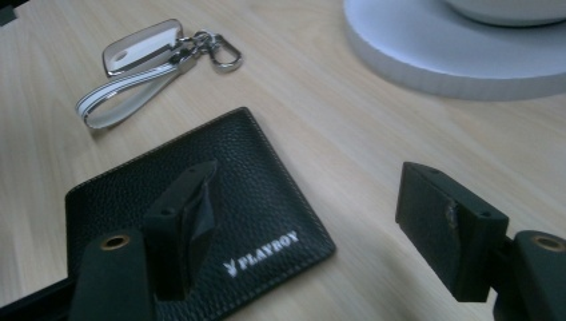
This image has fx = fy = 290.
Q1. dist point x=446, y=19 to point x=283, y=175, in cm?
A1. 13.6 centimetres

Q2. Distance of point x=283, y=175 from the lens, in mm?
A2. 141 millimetres

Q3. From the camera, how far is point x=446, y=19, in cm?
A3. 17.1 centimetres

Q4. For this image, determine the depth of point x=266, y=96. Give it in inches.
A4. 7.3 inches

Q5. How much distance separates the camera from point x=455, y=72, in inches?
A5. 5.9 inches

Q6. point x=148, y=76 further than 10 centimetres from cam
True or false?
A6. true

